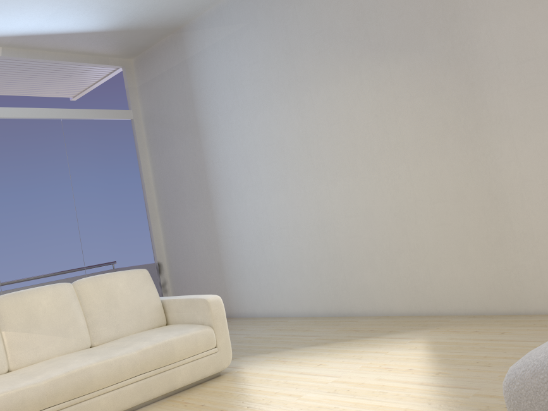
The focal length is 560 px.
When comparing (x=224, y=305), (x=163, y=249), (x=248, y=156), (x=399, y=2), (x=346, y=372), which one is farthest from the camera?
(x=163, y=249)

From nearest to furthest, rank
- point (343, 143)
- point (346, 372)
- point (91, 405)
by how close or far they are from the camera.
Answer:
point (91, 405)
point (346, 372)
point (343, 143)

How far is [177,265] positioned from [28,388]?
4.28 metres

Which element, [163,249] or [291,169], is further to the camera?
[163,249]

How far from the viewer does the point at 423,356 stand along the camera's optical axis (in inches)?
144

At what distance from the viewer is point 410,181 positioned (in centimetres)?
486

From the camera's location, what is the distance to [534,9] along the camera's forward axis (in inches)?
159

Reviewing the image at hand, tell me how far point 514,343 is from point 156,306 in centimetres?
255

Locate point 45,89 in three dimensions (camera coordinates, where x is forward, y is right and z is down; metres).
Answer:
(7.94, -3.29, -1.67)

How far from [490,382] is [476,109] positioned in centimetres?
225

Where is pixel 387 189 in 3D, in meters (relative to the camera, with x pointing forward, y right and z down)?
(5.03, 1.01, -0.14)

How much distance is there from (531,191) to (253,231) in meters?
3.02

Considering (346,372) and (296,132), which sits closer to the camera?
(346,372)

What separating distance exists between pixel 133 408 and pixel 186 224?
3.76 meters

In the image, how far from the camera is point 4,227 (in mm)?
6136

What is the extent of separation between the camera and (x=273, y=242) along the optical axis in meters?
6.08

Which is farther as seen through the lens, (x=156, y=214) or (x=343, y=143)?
(x=156, y=214)

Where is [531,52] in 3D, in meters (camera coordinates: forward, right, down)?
(4.08, 1.85, -1.10)

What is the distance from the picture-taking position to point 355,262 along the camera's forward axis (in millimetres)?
5352

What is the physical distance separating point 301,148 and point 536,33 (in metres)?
2.37

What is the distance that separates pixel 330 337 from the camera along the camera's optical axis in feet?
15.4

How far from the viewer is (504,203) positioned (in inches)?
170

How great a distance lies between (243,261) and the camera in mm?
6450
